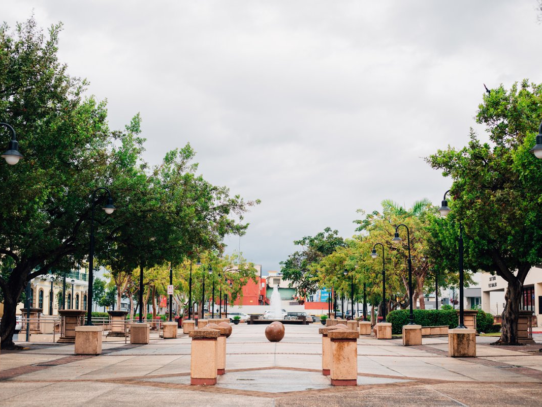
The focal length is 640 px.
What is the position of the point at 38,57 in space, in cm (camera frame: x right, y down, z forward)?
(-768, -481, 2124)

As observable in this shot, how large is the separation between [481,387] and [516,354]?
35.2 ft

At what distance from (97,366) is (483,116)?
17497mm

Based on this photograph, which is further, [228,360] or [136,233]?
[136,233]

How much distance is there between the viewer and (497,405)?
35.4ft

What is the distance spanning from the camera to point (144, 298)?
6758 cm

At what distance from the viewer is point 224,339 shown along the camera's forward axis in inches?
632

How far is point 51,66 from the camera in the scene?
71.5 feet

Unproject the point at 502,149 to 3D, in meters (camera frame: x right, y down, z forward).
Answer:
(8.85, -2.05, 24.23)

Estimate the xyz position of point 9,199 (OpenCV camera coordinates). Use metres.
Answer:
(-7.64, -0.13, 18.83)

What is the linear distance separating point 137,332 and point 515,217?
58.7 feet

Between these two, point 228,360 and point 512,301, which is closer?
point 228,360

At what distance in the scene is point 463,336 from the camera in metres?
21.7

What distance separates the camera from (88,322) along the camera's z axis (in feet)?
77.0

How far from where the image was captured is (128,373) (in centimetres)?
1615

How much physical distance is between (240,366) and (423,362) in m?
5.88

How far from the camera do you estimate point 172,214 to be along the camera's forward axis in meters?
26.7

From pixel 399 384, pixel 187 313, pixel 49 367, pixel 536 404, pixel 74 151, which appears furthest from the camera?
pixel 187 313

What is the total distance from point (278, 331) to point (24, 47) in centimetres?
1657

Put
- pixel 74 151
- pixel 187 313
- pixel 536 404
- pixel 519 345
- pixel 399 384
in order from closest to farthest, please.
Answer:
1. pixel 536 404
2. pixel 399 384
3. pixel 74 151
4. pixel 519 345
5. pixel 187 313

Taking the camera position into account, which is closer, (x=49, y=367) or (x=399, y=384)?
(x=399, y=384)

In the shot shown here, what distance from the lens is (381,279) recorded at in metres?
49.4

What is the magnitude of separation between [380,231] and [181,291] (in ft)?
81.5
